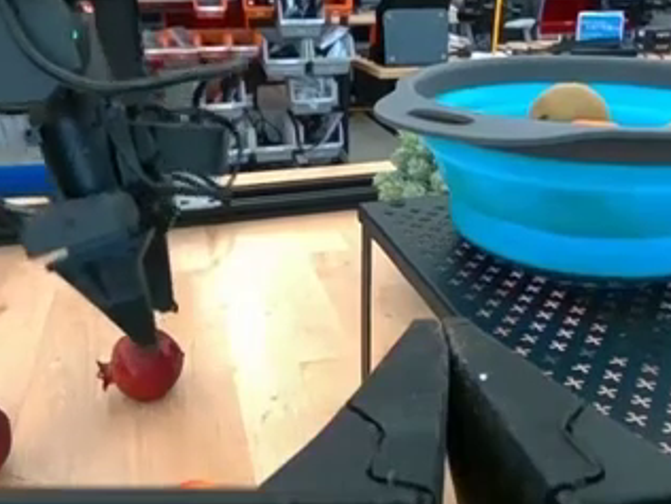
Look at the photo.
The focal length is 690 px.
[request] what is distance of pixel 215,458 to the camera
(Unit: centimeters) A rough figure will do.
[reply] 42 cm
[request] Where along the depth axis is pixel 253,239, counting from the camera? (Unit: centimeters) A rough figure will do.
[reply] 73 cm
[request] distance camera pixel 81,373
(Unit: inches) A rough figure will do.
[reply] 20 in
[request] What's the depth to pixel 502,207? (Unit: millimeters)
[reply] 299 mm
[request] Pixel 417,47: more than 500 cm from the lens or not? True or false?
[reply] false
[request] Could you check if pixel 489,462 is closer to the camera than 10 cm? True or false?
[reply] true
